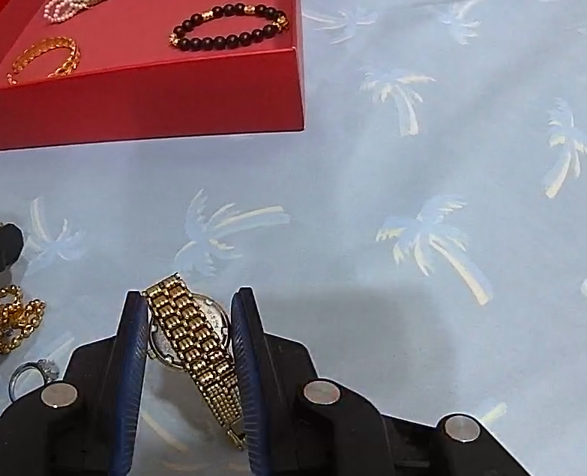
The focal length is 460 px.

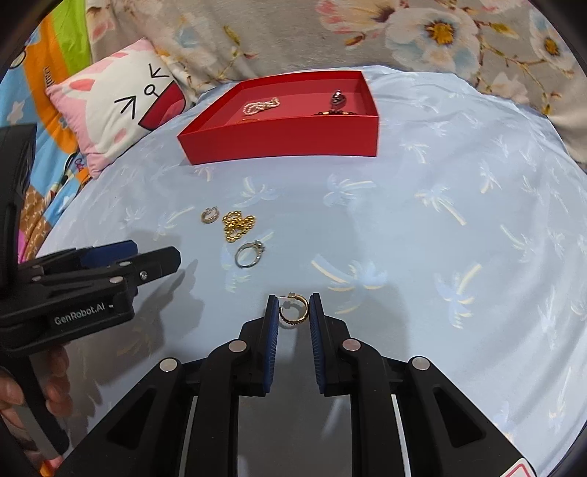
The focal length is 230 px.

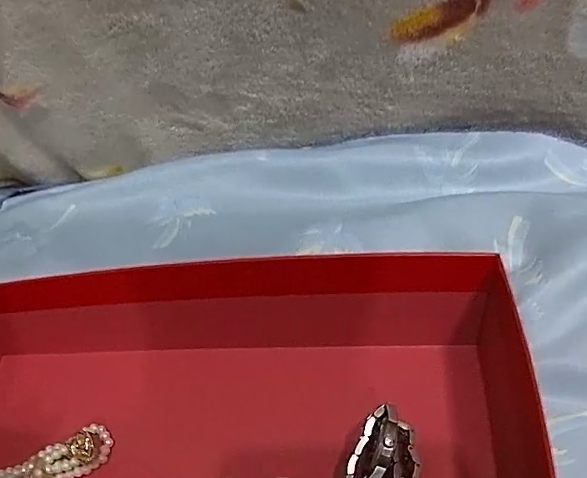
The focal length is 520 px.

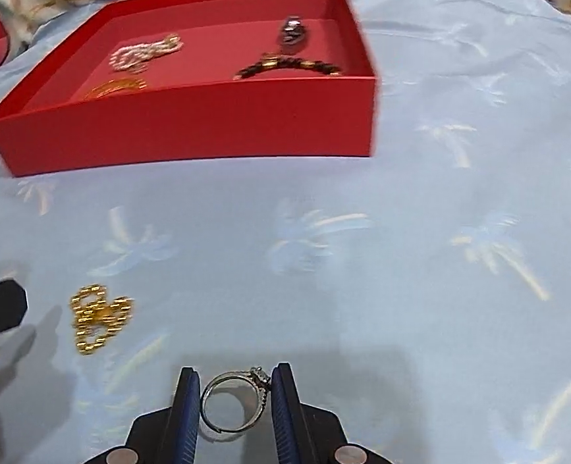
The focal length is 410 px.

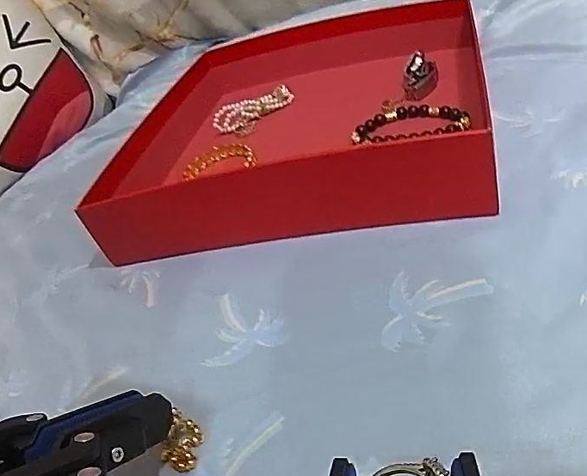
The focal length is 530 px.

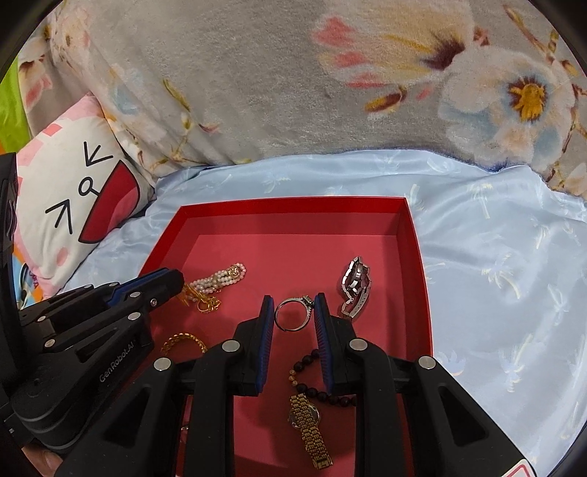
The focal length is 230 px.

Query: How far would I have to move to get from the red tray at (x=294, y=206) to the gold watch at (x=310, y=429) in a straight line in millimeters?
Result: 189
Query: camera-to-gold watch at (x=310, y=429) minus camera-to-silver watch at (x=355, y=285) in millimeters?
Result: -59
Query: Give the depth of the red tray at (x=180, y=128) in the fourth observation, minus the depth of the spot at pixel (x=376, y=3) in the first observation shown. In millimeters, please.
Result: -70
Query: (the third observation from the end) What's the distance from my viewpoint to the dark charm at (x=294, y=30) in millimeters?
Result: 329
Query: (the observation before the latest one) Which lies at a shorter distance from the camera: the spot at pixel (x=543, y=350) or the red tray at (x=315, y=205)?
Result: spot at pixel (x=543, y=350)
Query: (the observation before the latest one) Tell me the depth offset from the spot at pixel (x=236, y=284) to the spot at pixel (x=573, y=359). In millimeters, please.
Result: -104
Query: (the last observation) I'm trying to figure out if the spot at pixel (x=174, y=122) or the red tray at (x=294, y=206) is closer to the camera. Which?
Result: red tray at (x=294, y=206)
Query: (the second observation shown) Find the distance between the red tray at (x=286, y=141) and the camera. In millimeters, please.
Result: 229
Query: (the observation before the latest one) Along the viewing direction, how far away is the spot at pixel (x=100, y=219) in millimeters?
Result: 310
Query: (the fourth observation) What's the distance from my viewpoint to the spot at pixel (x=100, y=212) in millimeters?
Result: 205
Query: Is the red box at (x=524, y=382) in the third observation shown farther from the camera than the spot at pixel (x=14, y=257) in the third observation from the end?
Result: No
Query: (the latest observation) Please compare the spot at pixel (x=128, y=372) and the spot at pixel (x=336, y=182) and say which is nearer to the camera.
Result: spot at pixel (x=128, y=372)
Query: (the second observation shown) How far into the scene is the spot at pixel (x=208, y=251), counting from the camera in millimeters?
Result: 178
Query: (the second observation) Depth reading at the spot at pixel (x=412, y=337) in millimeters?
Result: 115
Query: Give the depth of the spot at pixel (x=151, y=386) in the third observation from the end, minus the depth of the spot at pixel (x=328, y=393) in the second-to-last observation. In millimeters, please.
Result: -66
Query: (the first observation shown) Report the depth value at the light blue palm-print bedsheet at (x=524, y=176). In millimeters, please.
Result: 198
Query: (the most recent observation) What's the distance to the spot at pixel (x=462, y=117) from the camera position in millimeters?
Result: 184
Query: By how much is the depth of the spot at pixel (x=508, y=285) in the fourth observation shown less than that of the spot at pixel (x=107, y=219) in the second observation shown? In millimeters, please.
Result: 86
